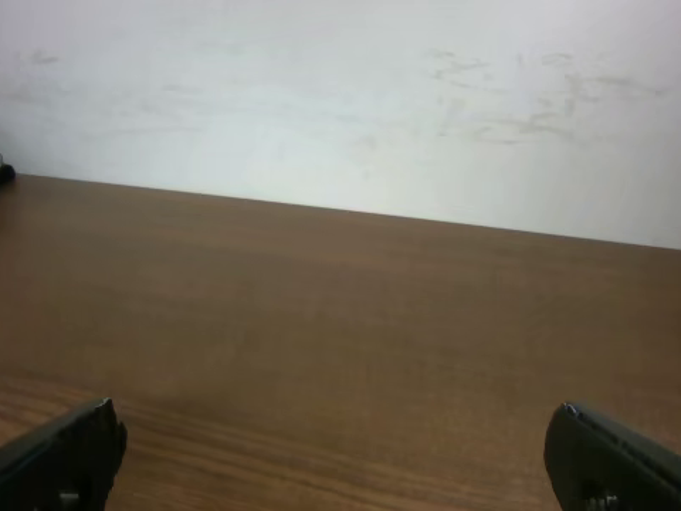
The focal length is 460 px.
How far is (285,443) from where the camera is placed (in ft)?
0.975

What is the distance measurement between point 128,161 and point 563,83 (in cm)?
58.3

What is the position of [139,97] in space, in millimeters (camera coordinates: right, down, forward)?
(-272, -214, 616)

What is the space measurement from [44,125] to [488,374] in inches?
27.03

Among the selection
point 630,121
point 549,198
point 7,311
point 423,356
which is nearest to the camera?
point 423,356

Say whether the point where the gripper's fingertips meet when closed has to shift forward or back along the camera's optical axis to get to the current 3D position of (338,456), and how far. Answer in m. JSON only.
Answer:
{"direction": "forward", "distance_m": 0.196}

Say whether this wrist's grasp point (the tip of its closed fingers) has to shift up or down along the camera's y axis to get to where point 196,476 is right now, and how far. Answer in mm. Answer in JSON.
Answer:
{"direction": "down", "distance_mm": 98}

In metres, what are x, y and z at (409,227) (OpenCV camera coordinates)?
(0.088, -0.036, 0.594)

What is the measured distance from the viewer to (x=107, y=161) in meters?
0.671

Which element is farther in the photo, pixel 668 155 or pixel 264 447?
pixel 668 155

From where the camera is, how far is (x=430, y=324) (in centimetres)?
41.8

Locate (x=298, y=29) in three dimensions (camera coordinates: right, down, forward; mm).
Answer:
(-49, -267, 540)

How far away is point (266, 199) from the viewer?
25.72 inches

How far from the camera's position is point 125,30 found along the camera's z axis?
1.893ft

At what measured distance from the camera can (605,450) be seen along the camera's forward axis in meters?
0.076

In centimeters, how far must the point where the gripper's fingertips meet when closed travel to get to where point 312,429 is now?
22.9

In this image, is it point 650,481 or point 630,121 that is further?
point 630,121

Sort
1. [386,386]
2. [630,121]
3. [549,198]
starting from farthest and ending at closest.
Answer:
[549,198], [630,121], [386,386]

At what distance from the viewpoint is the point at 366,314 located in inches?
16.80

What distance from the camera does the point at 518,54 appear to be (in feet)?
1.681

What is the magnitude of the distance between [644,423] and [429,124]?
0.384 meters

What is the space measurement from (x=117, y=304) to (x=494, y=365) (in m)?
0.338

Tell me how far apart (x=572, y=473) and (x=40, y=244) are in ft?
1.895

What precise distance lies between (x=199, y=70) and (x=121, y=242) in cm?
24.0

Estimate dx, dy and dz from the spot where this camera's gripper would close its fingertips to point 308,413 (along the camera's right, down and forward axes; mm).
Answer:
(-21, 76, 226)

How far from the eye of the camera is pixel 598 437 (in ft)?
0.259

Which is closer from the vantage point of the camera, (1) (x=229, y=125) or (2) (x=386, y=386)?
(2) (x=386, y=386)
